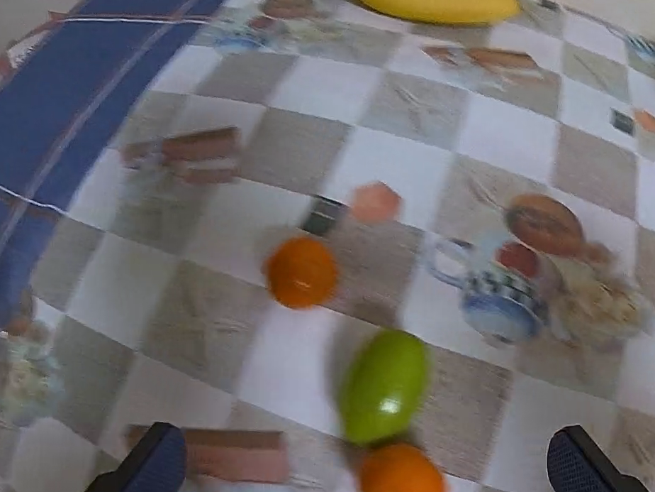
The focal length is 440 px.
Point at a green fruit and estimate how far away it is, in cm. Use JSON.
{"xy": [385, 383], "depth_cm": 18.8}
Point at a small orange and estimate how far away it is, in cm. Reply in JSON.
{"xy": [400, 485], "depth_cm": 16.8}
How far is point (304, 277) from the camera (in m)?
0.21
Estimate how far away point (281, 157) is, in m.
0.27
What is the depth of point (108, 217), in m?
0.26
